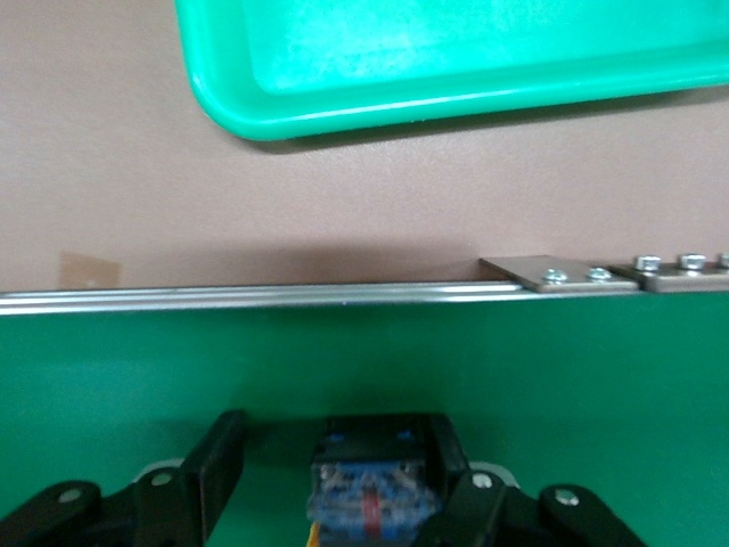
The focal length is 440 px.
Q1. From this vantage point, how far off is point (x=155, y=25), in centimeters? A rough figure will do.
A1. Somewhere near 19 centimeters.

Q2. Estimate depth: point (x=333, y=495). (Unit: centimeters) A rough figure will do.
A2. Estimated at 14 centimeters.

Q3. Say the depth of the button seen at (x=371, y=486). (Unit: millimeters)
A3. The camera is 143 millimeters from the button seen at (x=371, y=486).

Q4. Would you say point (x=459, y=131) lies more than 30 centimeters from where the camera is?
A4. No

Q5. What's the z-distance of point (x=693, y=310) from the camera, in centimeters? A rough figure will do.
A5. Close to 15 centimeters.

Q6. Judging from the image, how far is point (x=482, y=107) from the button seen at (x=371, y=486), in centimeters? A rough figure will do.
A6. approx 15 centimeters

